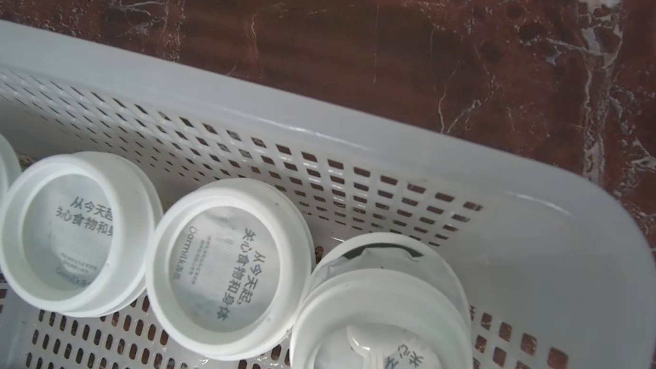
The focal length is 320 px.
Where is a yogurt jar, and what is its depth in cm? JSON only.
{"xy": [381, 338], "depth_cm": 12.6}
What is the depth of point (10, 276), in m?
0.140
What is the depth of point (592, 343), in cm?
9.5
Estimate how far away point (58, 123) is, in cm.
18.4
